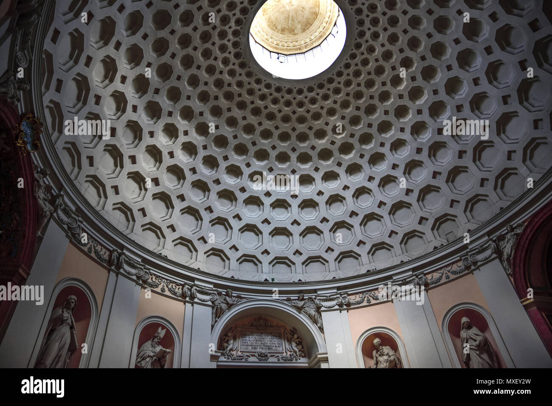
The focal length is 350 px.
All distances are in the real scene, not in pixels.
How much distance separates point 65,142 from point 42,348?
23.5ft

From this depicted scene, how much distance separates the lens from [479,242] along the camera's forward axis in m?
15.0

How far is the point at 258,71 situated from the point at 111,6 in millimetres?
8235

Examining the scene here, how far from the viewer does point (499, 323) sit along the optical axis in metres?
13.2

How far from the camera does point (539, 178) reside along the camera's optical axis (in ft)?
44.3

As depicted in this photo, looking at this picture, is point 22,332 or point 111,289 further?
point 111,289

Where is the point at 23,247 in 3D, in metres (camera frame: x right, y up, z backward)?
(-7.04, -1.23, -9.68)

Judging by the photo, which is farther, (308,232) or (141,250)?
(308,232)

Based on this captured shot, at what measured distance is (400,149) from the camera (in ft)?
63.9

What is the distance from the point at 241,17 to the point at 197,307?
14.8 m

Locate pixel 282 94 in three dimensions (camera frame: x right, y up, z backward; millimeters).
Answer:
(365, 6447, -20609)

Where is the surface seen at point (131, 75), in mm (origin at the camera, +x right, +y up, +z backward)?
(-6515, 5776, -15703)

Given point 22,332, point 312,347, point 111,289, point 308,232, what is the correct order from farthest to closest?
point 308,232, point 312,347, point 111,289, point 22,332

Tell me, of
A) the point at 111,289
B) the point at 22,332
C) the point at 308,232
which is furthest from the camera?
the point at 308,232

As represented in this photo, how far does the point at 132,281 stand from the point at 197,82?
1080 cm

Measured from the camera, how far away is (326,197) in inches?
812

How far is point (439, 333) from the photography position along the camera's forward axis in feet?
47.3

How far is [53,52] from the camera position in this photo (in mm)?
11445

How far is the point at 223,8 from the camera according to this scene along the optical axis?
57.6 feet

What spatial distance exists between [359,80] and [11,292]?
60.3ft

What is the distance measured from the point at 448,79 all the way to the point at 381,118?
380 cm

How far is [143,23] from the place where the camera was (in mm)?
15172
